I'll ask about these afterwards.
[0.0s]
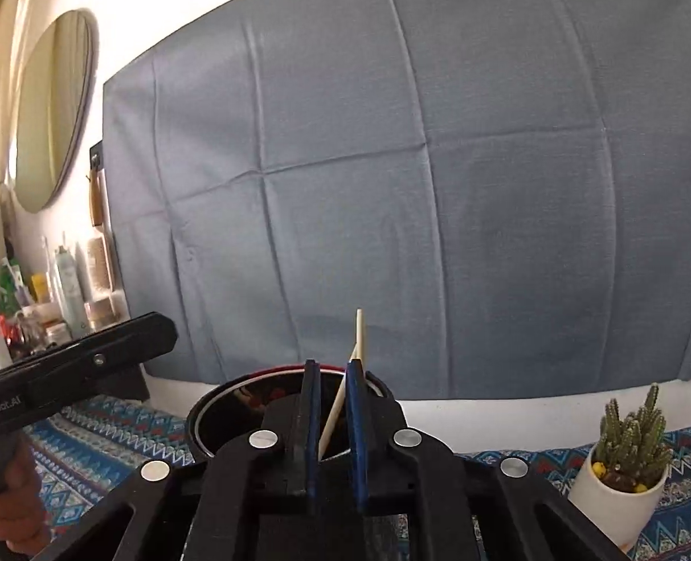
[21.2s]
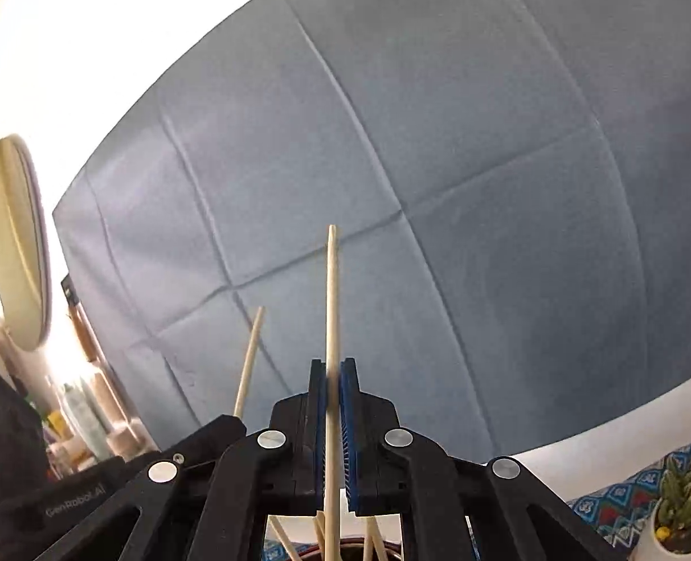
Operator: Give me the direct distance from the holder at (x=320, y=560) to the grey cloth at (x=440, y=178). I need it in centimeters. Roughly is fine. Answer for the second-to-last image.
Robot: 36 centimetres
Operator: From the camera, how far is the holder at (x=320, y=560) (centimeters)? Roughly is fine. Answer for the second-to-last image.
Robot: 13 centimetres
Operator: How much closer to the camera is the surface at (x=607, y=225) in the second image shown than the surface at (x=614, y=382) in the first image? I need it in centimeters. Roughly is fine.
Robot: 8 centimetres
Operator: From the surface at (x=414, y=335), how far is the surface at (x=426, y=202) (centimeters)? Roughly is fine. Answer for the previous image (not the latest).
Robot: 16 centimetres
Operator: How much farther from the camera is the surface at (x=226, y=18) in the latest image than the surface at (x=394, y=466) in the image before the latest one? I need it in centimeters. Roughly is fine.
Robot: 25 centimetres
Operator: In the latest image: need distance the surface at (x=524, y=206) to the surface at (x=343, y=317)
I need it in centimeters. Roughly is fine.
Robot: 21 centimetres
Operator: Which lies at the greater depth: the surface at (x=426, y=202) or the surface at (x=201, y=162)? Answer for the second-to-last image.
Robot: the surface at (x=201, y=162)
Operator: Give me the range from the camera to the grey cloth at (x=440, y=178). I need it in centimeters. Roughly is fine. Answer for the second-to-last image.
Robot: 36 centimetres
